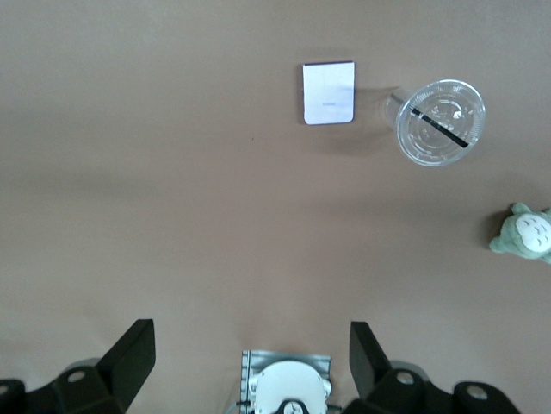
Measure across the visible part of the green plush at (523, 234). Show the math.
Real size ~ 8.2 cm
Opposite edges: (519, 255), (529, 208)
Size in pixels = sqrt((529 - 519)**2 + (255 - 208)**2) = 48 px
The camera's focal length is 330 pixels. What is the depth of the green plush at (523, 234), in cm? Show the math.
Distance from the camera = focal length * real size / size in pixels = 330 * 8.2 / 48 = 56.4 cm
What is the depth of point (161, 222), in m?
0.60
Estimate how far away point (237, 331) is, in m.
0.71
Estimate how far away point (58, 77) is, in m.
0.50
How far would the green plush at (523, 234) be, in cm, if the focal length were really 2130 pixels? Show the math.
Distance from the camera = focal length * real size / size in pixels = 2130 * 8.2 / 48 = 363.9 cm
